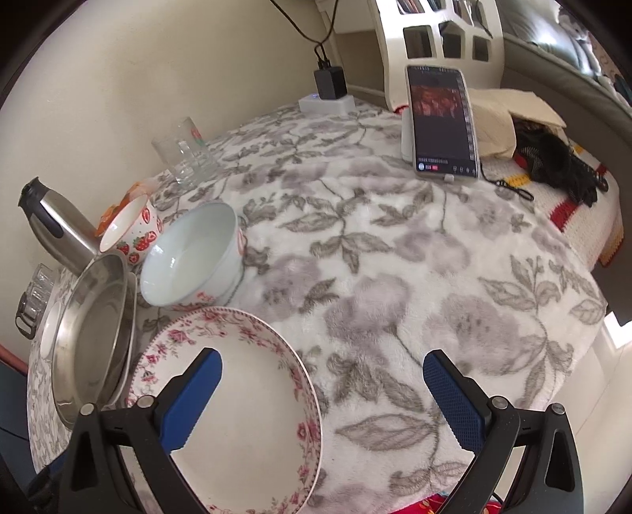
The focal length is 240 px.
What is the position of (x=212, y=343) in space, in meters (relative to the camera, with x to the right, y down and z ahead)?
(-0.090, 0.054, 0.183)

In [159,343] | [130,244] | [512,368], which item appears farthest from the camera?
[130,244]

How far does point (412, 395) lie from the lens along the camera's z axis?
13.6 centimetres

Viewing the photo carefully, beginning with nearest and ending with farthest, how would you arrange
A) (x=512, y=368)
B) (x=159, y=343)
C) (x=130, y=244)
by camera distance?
(x=512, y=368) → (x=159, y=343) → (x=130, y=244)

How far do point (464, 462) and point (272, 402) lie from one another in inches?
5.46

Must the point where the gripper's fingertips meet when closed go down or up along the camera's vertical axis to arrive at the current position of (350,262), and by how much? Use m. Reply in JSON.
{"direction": "up", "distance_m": 0.050}

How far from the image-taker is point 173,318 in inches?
8.44

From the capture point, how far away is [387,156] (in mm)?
266

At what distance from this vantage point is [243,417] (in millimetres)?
149

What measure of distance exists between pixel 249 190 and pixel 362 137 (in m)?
0.179

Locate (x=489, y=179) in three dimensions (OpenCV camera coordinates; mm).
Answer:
(194, -114, 213)

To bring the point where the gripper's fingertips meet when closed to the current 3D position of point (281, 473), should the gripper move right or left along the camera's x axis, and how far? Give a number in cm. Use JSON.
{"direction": "left", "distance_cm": 2.7}

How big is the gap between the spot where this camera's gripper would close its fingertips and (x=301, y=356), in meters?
0.046

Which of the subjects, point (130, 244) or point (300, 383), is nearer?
point (300, 383)

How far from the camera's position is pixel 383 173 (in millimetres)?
249

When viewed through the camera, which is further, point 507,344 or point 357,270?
point 357,270

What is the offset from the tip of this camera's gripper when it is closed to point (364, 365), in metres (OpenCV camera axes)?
(0.028, 0.021, 0.025)

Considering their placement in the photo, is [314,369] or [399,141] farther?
[399,141]

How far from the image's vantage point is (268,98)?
1.598 ft

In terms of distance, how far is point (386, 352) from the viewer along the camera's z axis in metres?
0.155

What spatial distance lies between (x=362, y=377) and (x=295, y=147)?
0.329 meters

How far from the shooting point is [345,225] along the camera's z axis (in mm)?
222

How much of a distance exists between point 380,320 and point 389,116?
13.97 inches

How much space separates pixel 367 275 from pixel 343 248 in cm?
3.5

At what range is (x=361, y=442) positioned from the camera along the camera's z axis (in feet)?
0.419

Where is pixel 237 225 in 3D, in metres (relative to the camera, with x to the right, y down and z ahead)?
(-0.065, -0.041, 0.179)

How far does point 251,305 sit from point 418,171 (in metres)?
0.215
